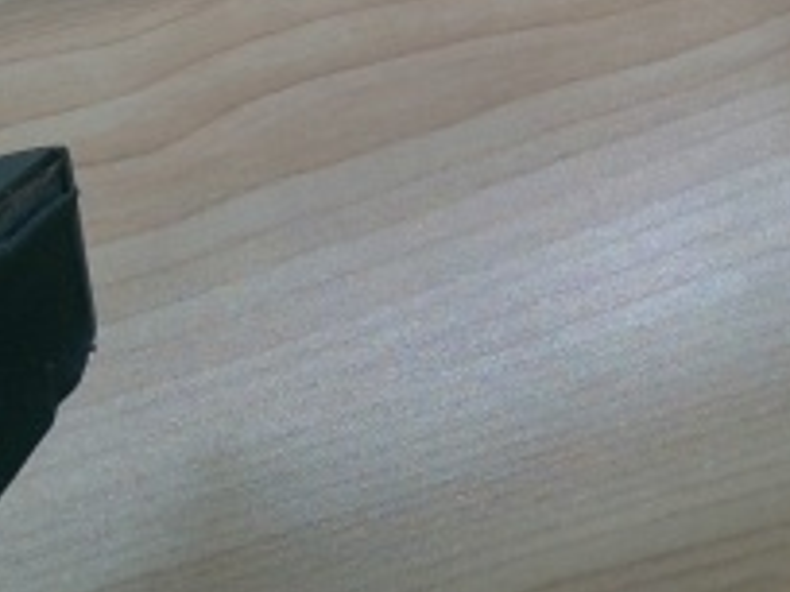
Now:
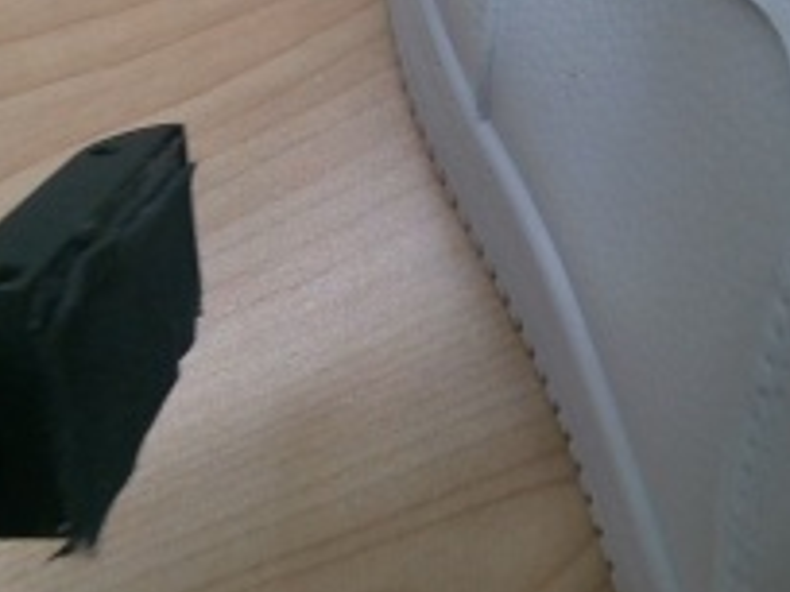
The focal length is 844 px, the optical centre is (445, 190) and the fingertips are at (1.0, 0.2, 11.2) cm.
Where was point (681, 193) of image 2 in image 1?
out of view
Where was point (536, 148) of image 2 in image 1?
out of view
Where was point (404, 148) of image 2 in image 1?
out of view
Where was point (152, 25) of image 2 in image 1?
out of view
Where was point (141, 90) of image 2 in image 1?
[608, 47]
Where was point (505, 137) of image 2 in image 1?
out of view
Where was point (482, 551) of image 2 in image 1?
out of view
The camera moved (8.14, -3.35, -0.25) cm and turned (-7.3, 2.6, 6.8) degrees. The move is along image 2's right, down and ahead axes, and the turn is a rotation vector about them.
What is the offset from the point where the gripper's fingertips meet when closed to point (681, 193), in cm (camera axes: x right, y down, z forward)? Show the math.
Same point in image 1: out of view, so can't triangulate
Estimated depth ≈ 9.8 cm
Right of the camera = (x - centre x) · depth / focal length = (681 - 445) · 9.8 / 844 = 2.7 cm
Down from the camera = (y - centre y) · depth / focal length = (193 - 190) · 9.8 / 844 = 0.0 cm
From the fingertips = (right, down, depth) - fingertips = (2.7, 0.0, 9.8) - (1.0, 0.2, 11.2) = (1.7, -0.2, -1.4) cm
Between the fingers? yes
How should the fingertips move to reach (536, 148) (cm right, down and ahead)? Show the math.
Same point in image 1: out of view, so can't triangulate
Estimated depth ≈ 12.1 cm
Right of the camera = (x - centre x) · depth / focal length = (536 - 445) · 12.1 / 844 = 1.3 cm
Down from the camera = (y - centre y) · depth / focal length = (148 - 190) · 12.1 / 844 = -0.6 cm
From the fingertips = (right, down, depth) - fingertips = (1.3, -0.6, 12.1) - (1.0, 0.2, 11.2) = (0.3, -0.8, 0.9) cm
Between the fingers? maybe
